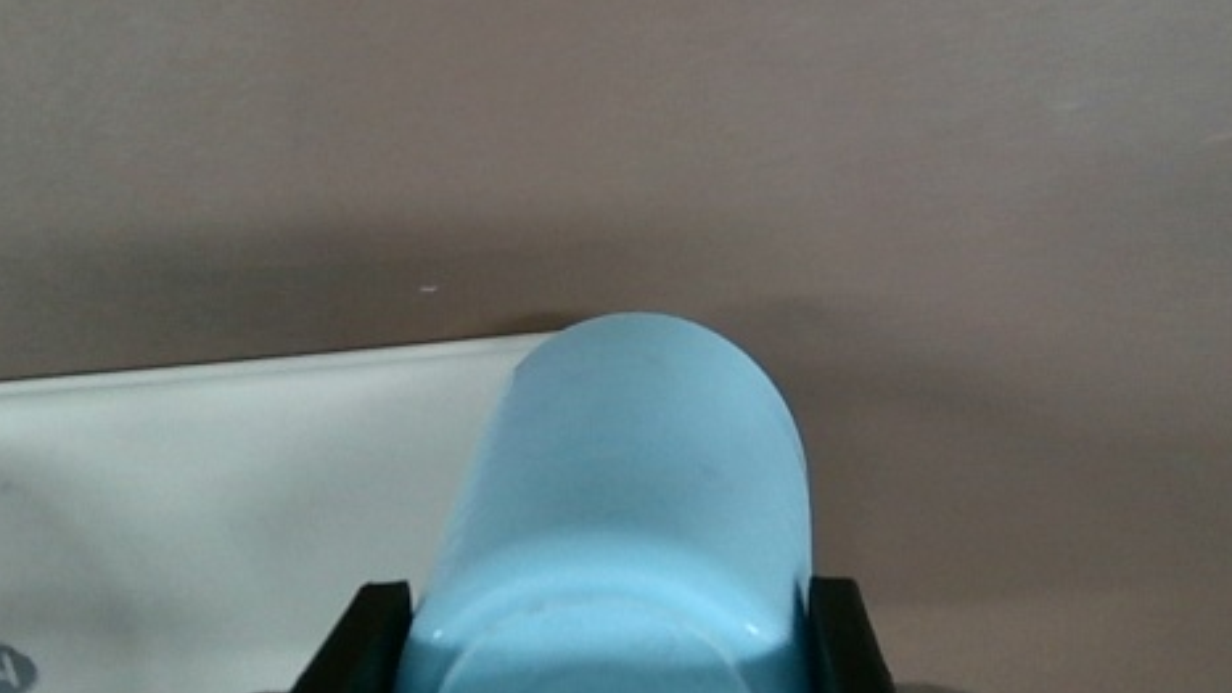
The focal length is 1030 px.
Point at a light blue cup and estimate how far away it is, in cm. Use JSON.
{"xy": [606, 625], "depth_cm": 13.0}
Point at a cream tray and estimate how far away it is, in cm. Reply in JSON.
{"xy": [167, 466], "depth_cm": 26.0}
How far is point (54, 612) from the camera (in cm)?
26.4
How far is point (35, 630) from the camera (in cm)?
26.4
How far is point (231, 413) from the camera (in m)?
0.259
